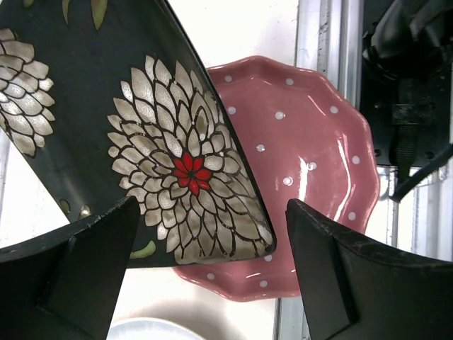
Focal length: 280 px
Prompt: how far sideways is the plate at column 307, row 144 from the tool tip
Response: 77 mm right to line up with the plate at column 307, row 144.

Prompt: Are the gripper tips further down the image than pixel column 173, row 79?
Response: Yes.

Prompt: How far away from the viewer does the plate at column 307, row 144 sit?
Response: The camera is 232 mm from the plate at column 307, row 144.

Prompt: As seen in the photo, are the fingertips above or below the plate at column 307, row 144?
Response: The fingertips appear below the plate at column 307, row 144 in the photo.

